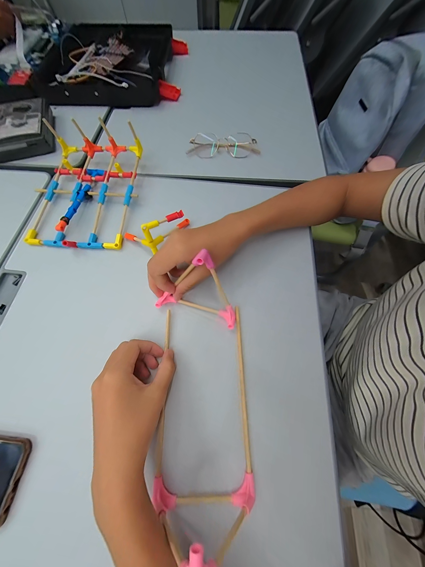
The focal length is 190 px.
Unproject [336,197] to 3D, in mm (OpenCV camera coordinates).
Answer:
(190, -131, 288)

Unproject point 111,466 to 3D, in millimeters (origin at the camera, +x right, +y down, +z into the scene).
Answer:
(-83, 149, 154)

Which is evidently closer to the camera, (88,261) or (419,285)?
(419,285)

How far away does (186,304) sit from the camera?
274 mm

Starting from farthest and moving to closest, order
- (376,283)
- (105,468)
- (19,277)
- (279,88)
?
(376,283) > (279,88) > (19,277) > (105,468)

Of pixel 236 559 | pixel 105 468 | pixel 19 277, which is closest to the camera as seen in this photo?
pixel 105 468

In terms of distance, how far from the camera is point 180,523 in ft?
0.63

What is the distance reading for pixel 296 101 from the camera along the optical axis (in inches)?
20.28

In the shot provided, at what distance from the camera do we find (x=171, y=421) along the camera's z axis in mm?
222

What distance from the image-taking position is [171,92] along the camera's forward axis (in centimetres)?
47.7

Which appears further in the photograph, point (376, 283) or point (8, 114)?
point (376, 283)

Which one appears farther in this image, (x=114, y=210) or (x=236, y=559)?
(x=114, y=210)

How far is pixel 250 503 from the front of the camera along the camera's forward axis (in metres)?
0.19

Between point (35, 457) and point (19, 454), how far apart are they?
0.02m

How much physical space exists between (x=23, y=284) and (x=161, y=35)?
2.464ft

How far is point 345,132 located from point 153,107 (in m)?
0.52

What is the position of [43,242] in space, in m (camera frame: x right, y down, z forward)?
(-0.277, -0.067, 0.309)

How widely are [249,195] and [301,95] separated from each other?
39.8 centimetres

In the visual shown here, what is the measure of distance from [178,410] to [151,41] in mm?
910

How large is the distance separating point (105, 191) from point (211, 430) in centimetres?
40.7

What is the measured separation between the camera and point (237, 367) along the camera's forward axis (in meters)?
0.25

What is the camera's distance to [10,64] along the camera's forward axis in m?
0.47

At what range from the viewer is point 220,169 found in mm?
768
